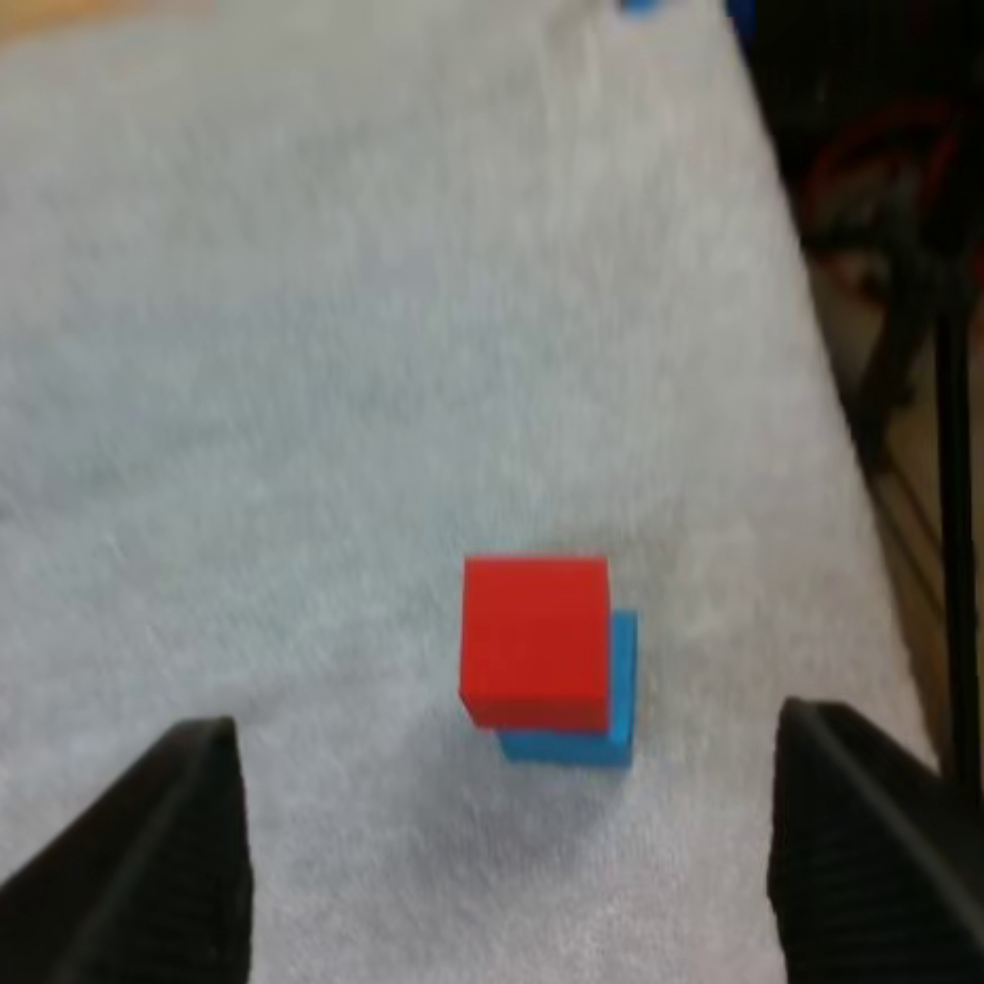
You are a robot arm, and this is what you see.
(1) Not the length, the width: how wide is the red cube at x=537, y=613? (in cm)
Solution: That'd be about 3.8 cm.
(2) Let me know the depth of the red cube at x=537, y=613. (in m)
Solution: Approximately 0.344 m.
